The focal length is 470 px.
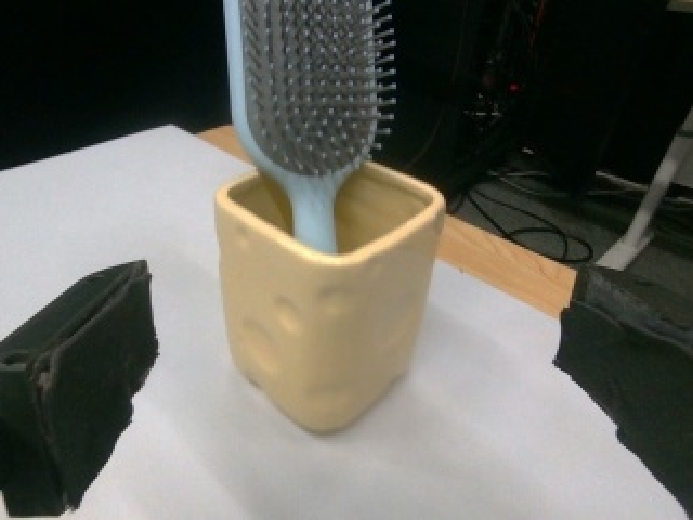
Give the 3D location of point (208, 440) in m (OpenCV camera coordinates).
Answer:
(-0.068, 0.089, 0.227)

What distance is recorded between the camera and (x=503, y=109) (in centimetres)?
182.3

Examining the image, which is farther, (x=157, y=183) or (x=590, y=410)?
(x=157, y=183)

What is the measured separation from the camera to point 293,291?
183 millimetres

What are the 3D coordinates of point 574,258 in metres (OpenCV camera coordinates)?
(0.716, -0.003, 1.544)

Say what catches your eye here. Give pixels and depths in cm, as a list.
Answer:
- cup (323, 310): 18.2 cm
- brush (312, 98): 21.1 cm

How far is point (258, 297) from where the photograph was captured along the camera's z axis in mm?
202

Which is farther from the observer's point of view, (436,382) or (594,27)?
(594,27)

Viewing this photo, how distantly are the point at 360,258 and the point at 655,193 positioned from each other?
156.1 cm

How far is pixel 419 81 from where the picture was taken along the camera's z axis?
1553 millimetres

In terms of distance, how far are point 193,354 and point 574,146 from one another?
1.728 meters

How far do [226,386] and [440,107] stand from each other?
1467 mm

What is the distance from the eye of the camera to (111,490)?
20.2 cm

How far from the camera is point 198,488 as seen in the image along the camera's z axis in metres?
0.208

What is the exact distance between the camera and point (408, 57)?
1531 millimetres

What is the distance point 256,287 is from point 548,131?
1919 mm

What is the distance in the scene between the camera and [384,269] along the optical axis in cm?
18.7

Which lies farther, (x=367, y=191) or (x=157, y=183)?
(x=157, y=183)
